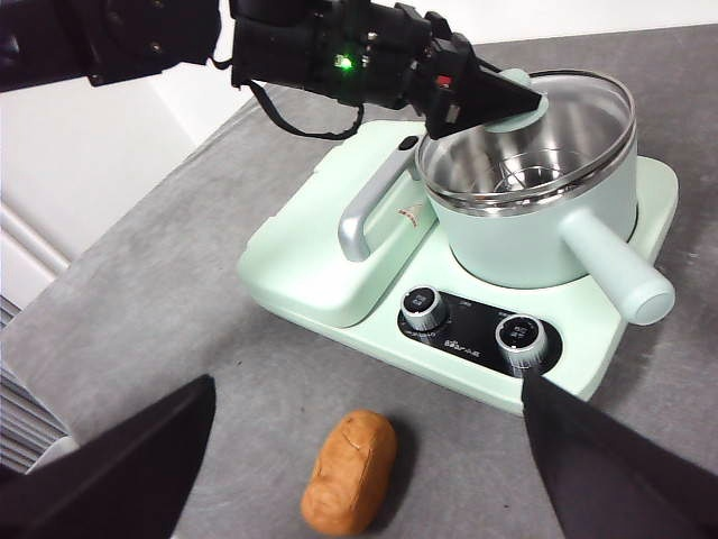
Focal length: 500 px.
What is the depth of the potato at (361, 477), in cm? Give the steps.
True size ≈ 5.9 cm
Opposite edges: (316, 460), (388, 487)
Size in the image = √((388 − 316)² + (487 − 460)²) = 77 px
Distance from the camera = focal length × true size / size in the image = 500 × 5.9 / 77 = 38.3 cm
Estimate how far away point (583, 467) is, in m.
0.093
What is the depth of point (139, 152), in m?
1.493
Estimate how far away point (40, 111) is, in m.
1.273
